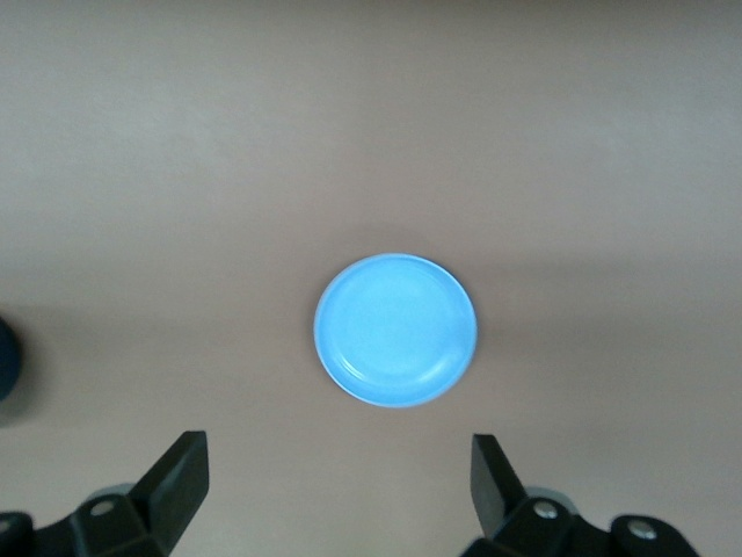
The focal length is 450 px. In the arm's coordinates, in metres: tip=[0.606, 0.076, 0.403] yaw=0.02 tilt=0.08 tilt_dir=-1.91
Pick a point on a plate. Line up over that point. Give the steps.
Plate: at (395, 319)
Where the gripper would land: (371, 267)
Error right in the image ≈ 0.030 m
Error up in the image ≈ -0.067 m
Image right, in the arm's axes = (cos(yaw), sin(yaw)) = (cos(0.02), sin(0.02)) = (1.000, 0.020)
Image up, in the arm's axes = (-sin(yaw), cos(yaw)) = (-0.020, 1.000)
Move = error right * image right + error up * image up = 0.030 * (1.000, 0.020) + (-0.067) * (-0.020, 1.000) = (0.031, -0.066) m
Target = tip + move = (0.606, 0.076) + (0.031, -0.066) = (0.637, 0.010) m
Distance to move = sqrt(0.031^2 + (-0.066)^2) = 0.073 m
Lined up before the move (within 0.02 m)? 0.073 >= 0.02, so no
